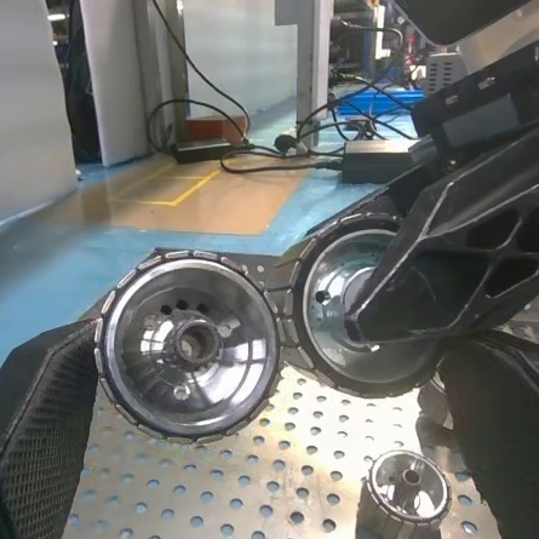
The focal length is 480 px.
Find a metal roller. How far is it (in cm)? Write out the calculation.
Position in the image: (185, 336)
Edges: (180, 252), (195, 440)
Apparent size = √((195 - 180)² + (440 - 252)²) = 189 px
Actual size ≈ 3.6 cm
Depth = focal length × actual size / apparent size = 480 × 3.6 / 189 = 9.1 cm
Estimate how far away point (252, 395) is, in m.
0.092
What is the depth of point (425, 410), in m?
0.254
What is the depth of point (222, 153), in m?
0.917
